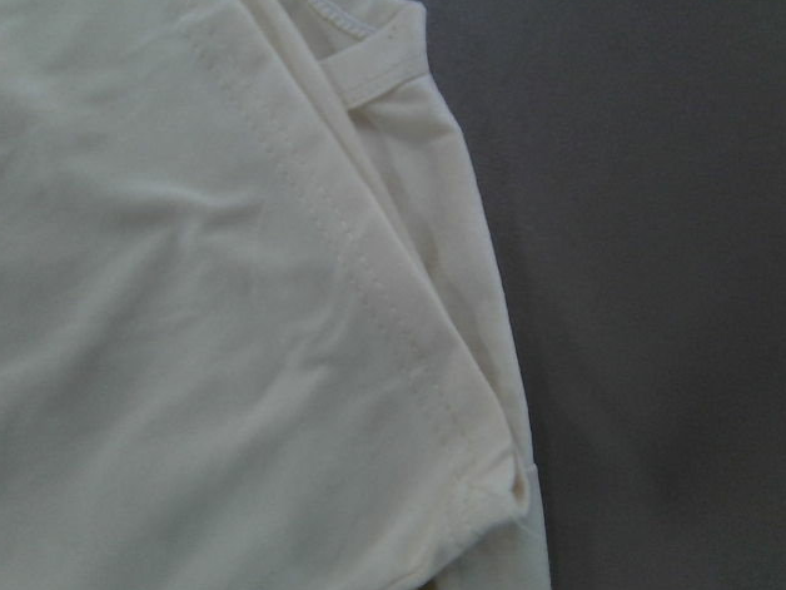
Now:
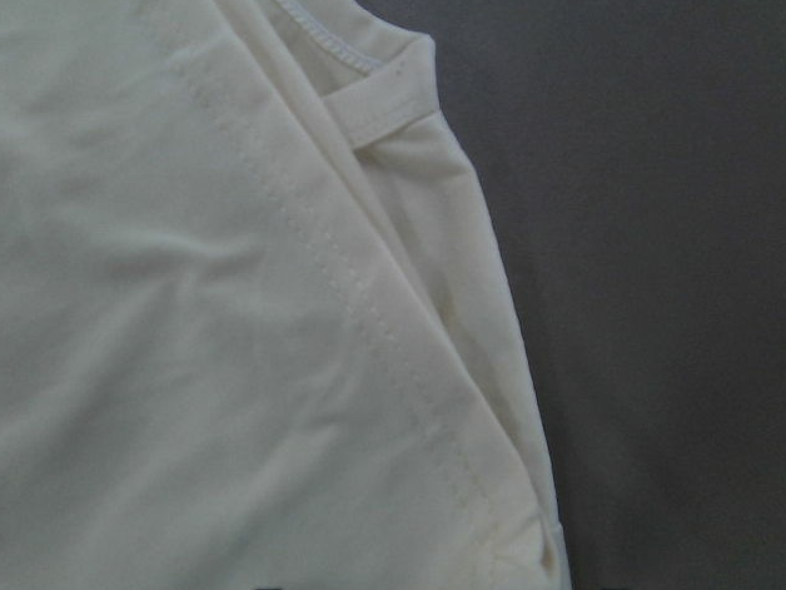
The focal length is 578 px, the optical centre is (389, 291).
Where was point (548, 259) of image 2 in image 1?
[530, 217]
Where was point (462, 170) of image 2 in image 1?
[449, 130]
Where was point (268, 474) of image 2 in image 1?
[262, 410]
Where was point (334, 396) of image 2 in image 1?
[325, 339]
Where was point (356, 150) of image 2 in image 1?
[349, 111]
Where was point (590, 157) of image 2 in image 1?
[572, 120]
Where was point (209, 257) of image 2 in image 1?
[210, 208]
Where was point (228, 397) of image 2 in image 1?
[226, 339]
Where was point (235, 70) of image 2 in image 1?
[238, 34]
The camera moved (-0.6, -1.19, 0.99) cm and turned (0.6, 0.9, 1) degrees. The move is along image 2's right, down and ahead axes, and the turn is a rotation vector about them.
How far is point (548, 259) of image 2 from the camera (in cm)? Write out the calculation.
Match in image 1: (530, 217)
Lens distortion: small
Without the rotation = (530, 217) rotated by (-0.6, -0.9, -1) degrees = (519, 221)
Disparity in y = 221 − 259 = -38 px
Pixels from centre = 221 − 291 = -70 px
Depth = (focal length × move down − pixels from centre × move ahead) / disparity = (578 × (-1.19) − (-70) × 0.99) / (-38) = (-687.82 − (-69.3)) / (-38) = -618.52 / (-38) = 16.3 cm
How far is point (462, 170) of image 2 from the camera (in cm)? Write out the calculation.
Match in image 1: (449, 130)
Lens distortion: small
Without the rotation = (449, 130) rotated by (-0.6, -0.9, -1) degrees = (437, 136)
Disparity in y = 136 − 170 = -34 px
Pixels from centre = 136 − 291 = -155 px
Depth = (focal length × move down − pixels from centre × move ahead) / disparity = (578 × (-1.19) − (-155) × 0.99) / (-34) = (-687.82 − (-153.45)) / (-34) = -534.37 / (-34) = 15.7 cm
